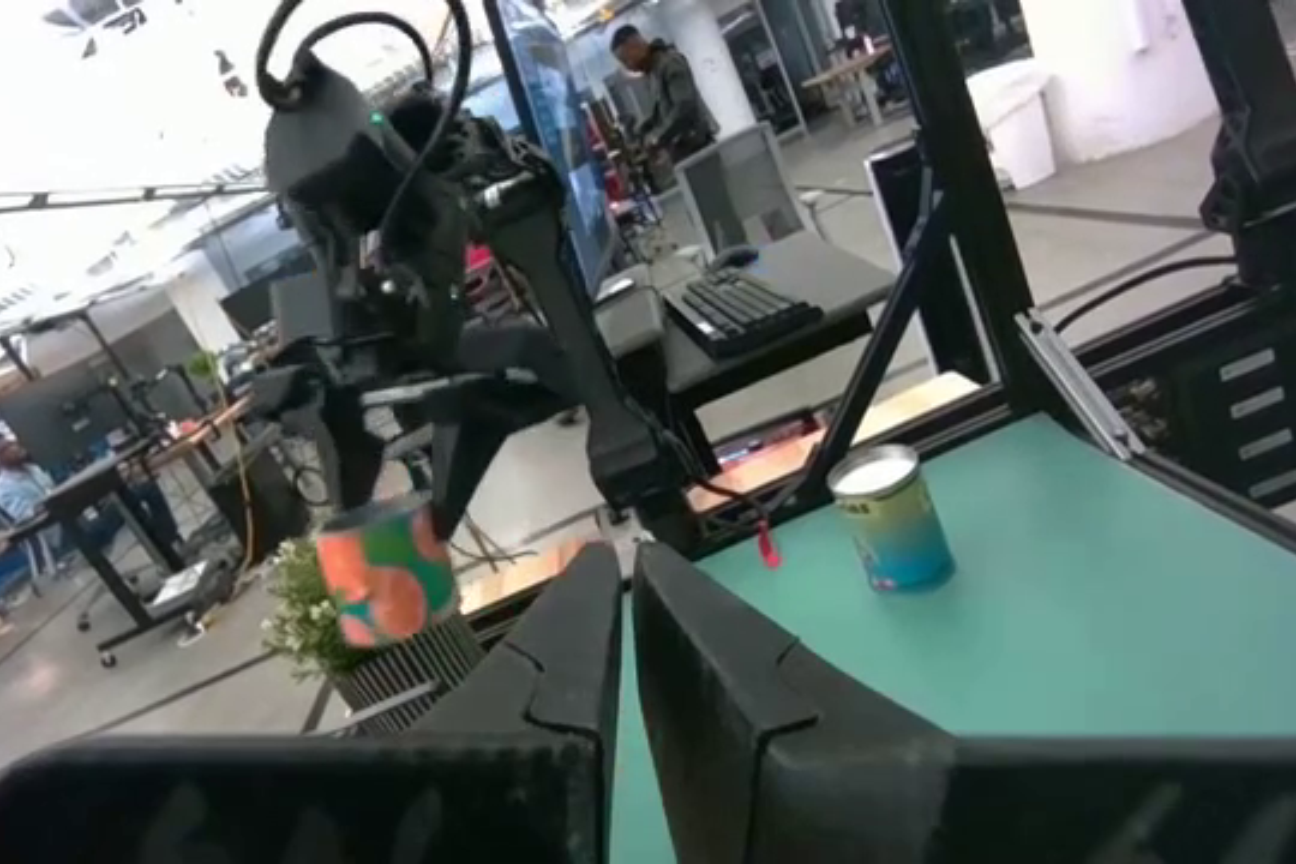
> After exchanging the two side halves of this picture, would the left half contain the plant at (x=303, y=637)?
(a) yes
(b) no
b
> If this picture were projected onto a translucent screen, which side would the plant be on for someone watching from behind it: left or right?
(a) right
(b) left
a
